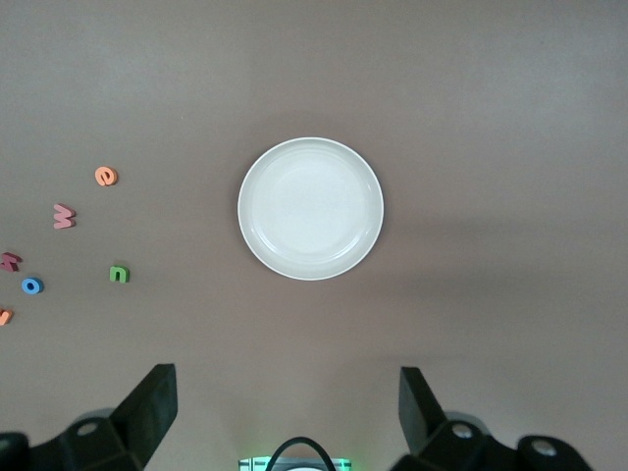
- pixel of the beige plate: (311, 208)
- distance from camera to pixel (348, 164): 0.51 metres.
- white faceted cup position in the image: Not in frame.
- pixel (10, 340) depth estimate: 0.59 metres.
